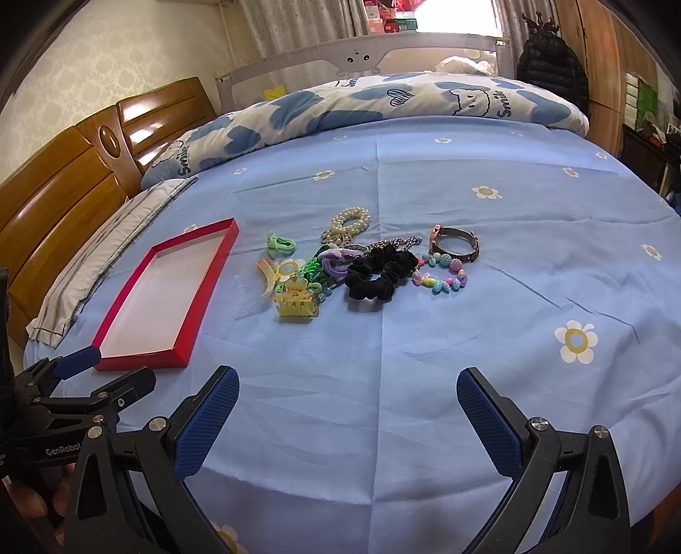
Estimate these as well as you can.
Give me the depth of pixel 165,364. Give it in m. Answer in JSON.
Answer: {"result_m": 0.227}
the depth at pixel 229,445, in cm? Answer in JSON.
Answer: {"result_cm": 16.5}
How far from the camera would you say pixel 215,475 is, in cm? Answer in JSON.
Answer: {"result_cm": 14.5}
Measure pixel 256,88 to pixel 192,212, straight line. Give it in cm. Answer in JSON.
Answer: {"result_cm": 138.1}
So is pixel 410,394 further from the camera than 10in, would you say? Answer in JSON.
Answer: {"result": false}
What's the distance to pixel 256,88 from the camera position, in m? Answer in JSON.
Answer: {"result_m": 1.283}
